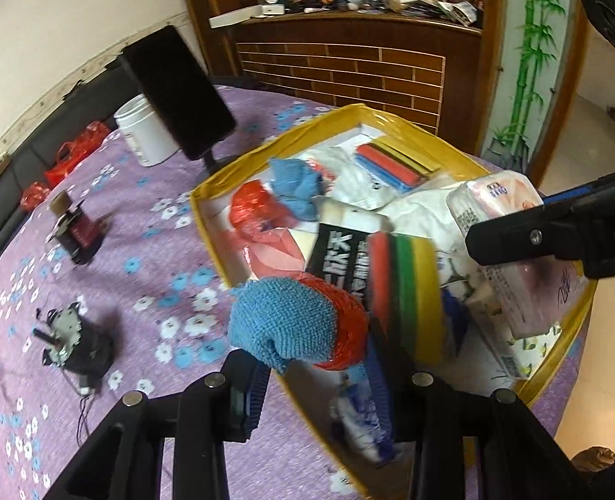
Is pixel column 518, row 76 nearer the camera than pixel column 430, row 474, or is it the reverse?
Answer:
pixel column 430, row 474
Pixel column 116, row 298 is how far from the camera?
Answer:
9.8 inches
What's the z-distance of pixel column 203, row 119 from the camera?
Answer:
10.8 inches
Taking pixel column 280, row 279 as the reference, how far behind it is pixel column 331, row 94 in depth?
Answer:
33.9 inches
dist pixel column 280, row 279 to pixel column 203, row 119?
Answer:
10.1 inches
I'd like to know the distance between pixel column 116, row 298 and pixel column 518, row 76.
Answer:
44.2 inches
Find the distance between pixel column 195, row 133 and the camera.
Answer:
10.7 inches
Measure how far pixel column 331, row 94 and pixel column 430, row 474 are from each other.
Answer:
44.2 inches
